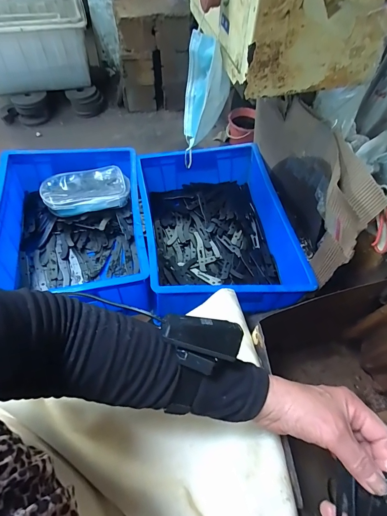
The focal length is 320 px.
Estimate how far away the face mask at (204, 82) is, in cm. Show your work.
Opposite edges: (202, 16), (191, 165)
Physical size ~ 24.4 cm
Size in pixels = sqrt((202 - 191)**2 + (165 - 16)**2) = 149 px
Distance = focal length * physical size / size in pixels = 320 * 24.4 / 149 = 52.4 cm
